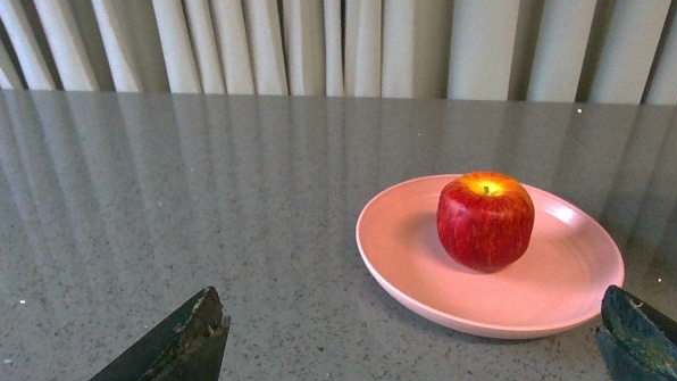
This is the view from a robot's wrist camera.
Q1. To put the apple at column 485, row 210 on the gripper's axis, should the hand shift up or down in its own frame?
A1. Down.

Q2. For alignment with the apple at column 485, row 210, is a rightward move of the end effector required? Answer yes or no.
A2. Yes.

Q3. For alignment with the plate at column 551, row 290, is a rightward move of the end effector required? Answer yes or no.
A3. Yes.

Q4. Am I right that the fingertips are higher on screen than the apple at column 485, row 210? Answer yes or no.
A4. No.

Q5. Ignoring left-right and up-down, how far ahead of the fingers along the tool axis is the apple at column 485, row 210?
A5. Roughly 18.7 cm.

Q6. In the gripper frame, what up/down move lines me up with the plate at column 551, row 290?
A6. Down 15.4 cm.

